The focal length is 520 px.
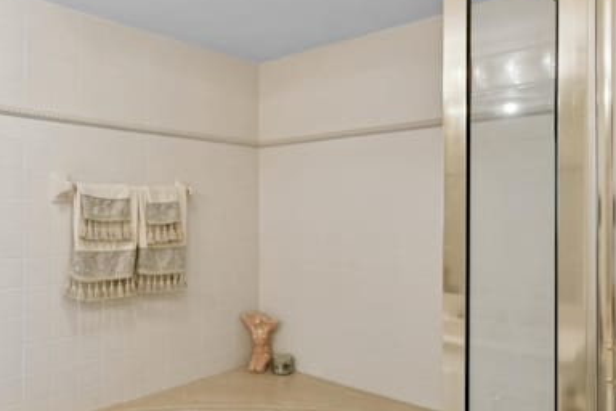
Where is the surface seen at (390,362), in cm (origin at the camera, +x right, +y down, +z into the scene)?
(39, 75, 255)

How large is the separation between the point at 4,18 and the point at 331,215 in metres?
1.74

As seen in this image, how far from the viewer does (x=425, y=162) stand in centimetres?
247

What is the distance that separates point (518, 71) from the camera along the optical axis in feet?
3.52

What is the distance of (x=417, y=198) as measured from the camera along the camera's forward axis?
8.16 ft

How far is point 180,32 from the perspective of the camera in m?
2.51

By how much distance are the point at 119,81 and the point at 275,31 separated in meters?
0.78

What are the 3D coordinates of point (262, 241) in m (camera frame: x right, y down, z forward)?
(-0.28, 0.21, 3.06)

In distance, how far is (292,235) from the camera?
9.62 feet

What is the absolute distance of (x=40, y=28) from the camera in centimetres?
206

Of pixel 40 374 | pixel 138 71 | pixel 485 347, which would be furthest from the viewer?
pixel 138 71

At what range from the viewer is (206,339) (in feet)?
8.98

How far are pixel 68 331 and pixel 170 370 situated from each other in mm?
607

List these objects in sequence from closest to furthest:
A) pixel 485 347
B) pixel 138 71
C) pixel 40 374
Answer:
pixel 485 347 < pixel 40 374 < pixel 138 71

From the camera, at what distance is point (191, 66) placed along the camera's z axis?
8.81 ft

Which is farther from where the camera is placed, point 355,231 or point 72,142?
point 355,231

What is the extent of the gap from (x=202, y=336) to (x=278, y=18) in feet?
5.37

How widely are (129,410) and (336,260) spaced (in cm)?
124

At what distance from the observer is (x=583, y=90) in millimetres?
962

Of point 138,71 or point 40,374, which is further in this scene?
point 138,71

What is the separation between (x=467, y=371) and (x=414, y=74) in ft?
5.91

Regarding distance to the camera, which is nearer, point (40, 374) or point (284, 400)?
point (40, 374)

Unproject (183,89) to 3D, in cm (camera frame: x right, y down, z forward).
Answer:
(-64, -60, 264)
